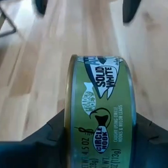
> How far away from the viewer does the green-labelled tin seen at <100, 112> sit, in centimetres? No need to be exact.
Its depth is about 7cm.
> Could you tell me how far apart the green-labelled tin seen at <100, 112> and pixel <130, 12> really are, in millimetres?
Best guess: 72mm.
